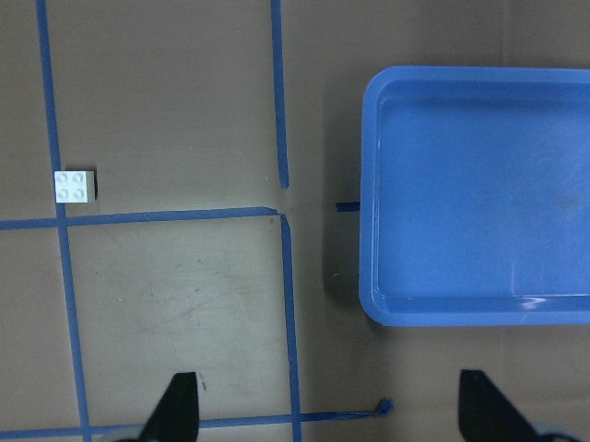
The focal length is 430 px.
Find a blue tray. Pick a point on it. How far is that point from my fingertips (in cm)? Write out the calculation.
Where the fingertips would meet: at (330, 375), depth ≈ 16.0 cm
Blue tray: at (476, 191), depth ≈ 46.5 cm
Ahead = object depth - fingertip depth = 46.5 - 16.0 = 30.5 cm
Right of the fingertips ≈ 18.1 cm
Down from the fingertips ≈ -9.1 cm
Distance = √(ahead² + right² + down²) = √(30.5² + 18.1² + (-9.1)²) = 36.6 cm
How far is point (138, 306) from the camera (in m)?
0.474
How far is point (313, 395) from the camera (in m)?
0.490
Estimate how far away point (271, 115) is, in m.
0.455
